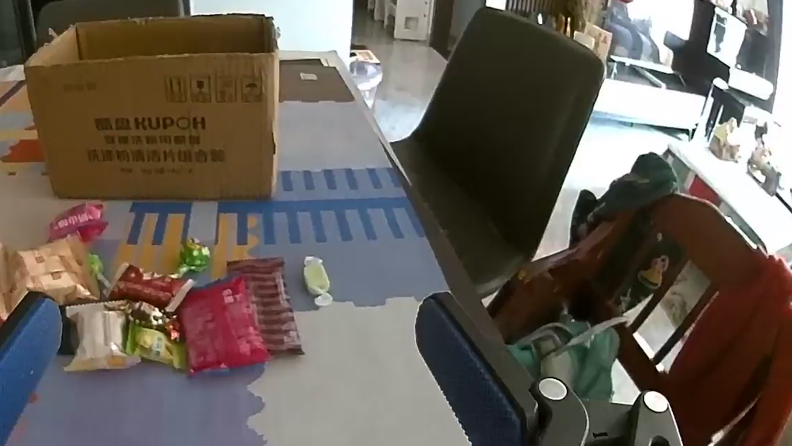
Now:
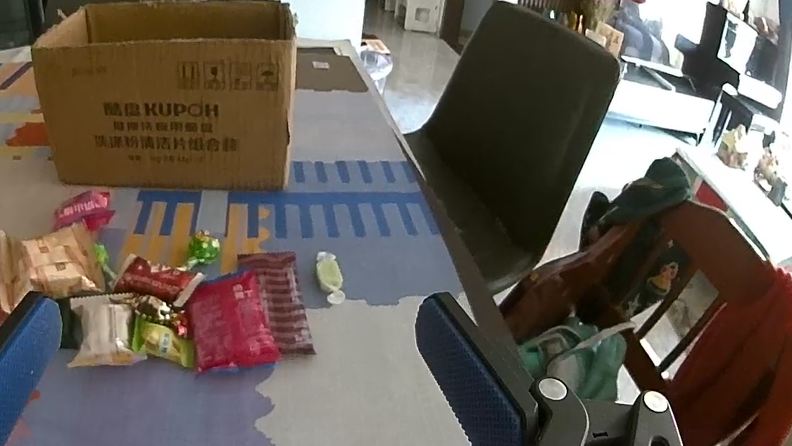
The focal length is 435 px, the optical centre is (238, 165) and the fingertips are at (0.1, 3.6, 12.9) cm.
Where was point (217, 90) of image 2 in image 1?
[204, 103]
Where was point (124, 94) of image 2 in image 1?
[114, 109]
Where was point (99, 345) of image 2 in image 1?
[94, 350]
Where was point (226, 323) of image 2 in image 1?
[216, 326]
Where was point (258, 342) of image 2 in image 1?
[248, 343]
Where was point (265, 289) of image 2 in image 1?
[254, 294]
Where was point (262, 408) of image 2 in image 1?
[254, 406]
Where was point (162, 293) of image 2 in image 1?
[154, 299]
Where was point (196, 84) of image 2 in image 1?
[183, 98]
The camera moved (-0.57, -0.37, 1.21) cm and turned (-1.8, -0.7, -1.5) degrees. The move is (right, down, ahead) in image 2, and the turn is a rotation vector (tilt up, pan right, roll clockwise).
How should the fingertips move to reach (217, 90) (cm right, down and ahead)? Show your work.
Match in image 1: (204, 103)
Lens distortion: small
With the camera's turn undone = (204, 103) rotated by (1.8, 0.7, 1.5) degrees = (211, 88)
Disparity in x = 211 - 217 = -6 px, too small to triangulate
Depth by eye: about 35.3 cm
Right of the camera = (x - centre x) * depth / focal length = (217 - 238) * 35.3 / 435 = -1.7 cm
Down from the camera = (y - centre y) * depth / focal length = (90 - 165) * 35.3 / 435 = -6.1 cm
From the fingertips = (right, down, depth) - fingertips = (-1.7, -6.1, 35.3) - (0.1, 3.6, 12.9) = (-1.8, -9.7, 22.4) cm
If I closed now, would that point be between the fingertips? no
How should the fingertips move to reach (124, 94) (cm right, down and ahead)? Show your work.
Match in image 1: (114, 109)
Lens distortion: small
With the camera's turn undone = (114, 109) rotated by (1.8, 0.7, 1.5) degrees = (121, 92)
Disparity in x = 121 - 124 = -3 px, too small to triangulate
Depth by eye: about 36.0 cm
Right of the camera: about -9.8 cm
Down from the camera: about -6.1 cm
From the fingertips = (right, down, depth) - fingertips = (-9.8, -6.1, 36.0) - (0.1, 3.6, 12.9) = (-9.9, -9.7, 23.1) cm
If I closed now, would that point be between the fingertips? no
